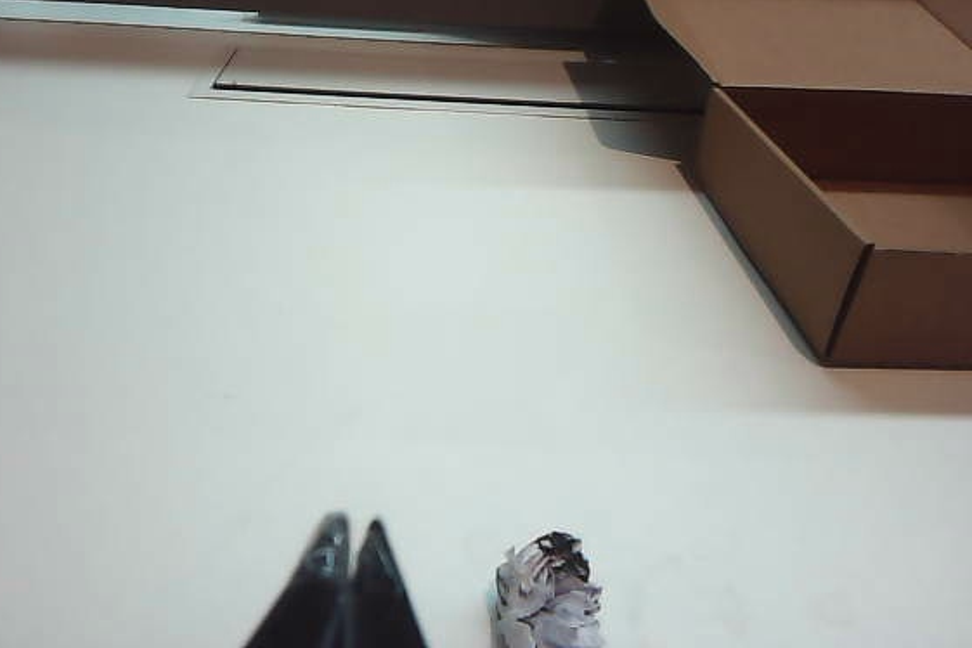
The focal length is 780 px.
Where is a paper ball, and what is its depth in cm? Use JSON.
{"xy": [548, 600], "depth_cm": 23.2}
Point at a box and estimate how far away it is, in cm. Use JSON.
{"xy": [834, 148], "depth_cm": 50.1}
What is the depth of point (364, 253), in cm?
41.6
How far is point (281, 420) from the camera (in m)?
0.311
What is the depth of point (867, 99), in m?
0.487
